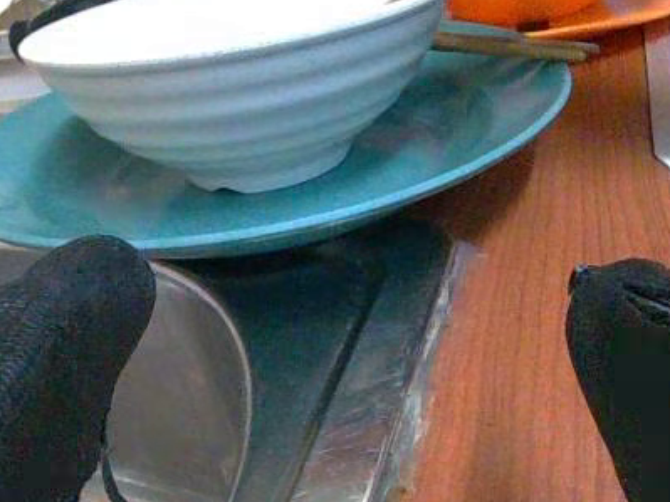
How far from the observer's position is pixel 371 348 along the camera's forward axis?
186mm

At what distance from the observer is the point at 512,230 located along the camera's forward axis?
22.8cm

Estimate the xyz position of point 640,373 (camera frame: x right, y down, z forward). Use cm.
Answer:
(3.6, 1.5, 8.3)

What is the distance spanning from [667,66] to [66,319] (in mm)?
324

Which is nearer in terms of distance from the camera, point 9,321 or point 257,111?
point 9,321

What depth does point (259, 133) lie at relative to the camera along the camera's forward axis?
21.0 cm

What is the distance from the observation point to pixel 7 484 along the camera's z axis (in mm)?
61

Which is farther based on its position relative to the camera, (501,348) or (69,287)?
(501,348)

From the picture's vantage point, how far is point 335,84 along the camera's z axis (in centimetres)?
20.1

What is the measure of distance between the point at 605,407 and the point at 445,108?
7.95 inches

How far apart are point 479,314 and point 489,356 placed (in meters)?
0.017

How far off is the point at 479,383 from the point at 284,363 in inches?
2.08

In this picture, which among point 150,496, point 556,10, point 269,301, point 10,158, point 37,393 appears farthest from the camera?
point 556,10

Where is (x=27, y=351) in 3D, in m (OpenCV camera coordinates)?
(-0.031, 0.010, 0.066)

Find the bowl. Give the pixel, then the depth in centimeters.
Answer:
[242, 67], 18.4 centimeters

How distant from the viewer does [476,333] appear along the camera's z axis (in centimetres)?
19.1

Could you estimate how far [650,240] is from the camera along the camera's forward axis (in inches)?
8.44

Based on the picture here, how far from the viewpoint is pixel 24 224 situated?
0.211m
